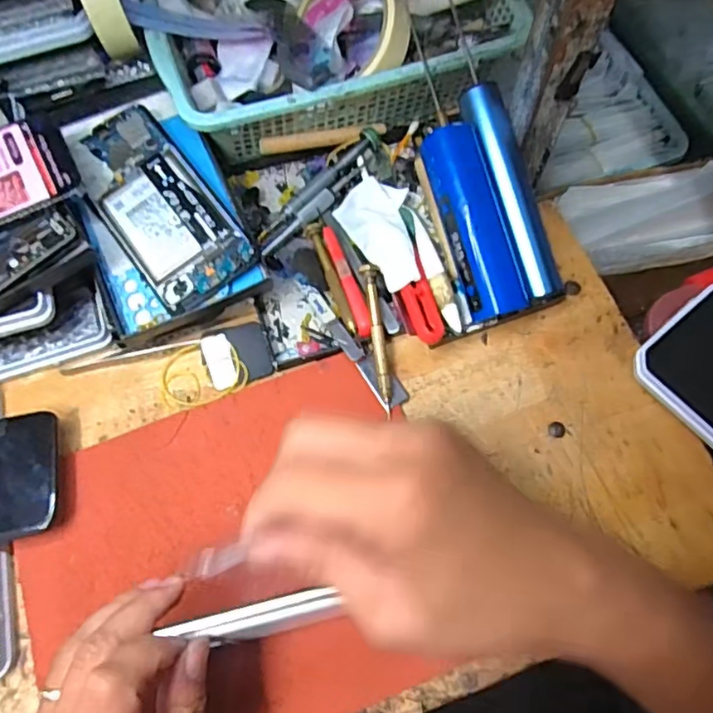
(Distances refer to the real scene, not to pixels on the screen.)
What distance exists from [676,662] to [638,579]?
0.031m

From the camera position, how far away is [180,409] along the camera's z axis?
400mm

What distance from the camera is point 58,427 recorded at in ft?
1.266

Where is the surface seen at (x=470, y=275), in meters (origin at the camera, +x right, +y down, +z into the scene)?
(0.076, -0.054, 0.396)

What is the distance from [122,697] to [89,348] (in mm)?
245

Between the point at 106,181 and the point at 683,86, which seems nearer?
the point at 106,181

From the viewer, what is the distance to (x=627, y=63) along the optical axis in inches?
24.11

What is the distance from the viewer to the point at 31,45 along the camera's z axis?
1.309 ft

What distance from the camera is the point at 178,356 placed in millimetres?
414

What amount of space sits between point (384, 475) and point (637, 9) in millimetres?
644

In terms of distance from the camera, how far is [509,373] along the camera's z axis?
0.407m

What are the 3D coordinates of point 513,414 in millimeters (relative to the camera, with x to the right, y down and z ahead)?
(104, 38, 395)

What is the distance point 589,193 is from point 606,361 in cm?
20.6

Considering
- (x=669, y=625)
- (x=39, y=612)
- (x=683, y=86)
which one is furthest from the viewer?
(x=683, y=86)

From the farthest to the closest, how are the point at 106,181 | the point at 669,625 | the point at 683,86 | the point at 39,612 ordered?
the point at 683,86 > the point at 106,181 > the point at 39,612 > the point at 669,625

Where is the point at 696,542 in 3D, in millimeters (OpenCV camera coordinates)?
(206, 113, 360)

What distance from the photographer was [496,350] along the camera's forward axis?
414mm

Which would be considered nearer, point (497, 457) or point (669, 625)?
point (669, 625)

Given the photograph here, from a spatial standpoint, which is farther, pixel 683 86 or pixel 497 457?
pixel 683 86

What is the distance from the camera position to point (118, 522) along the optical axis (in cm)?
36.8

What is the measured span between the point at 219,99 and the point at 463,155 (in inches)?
7.19

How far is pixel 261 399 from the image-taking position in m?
0.397

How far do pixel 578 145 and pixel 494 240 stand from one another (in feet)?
0.873
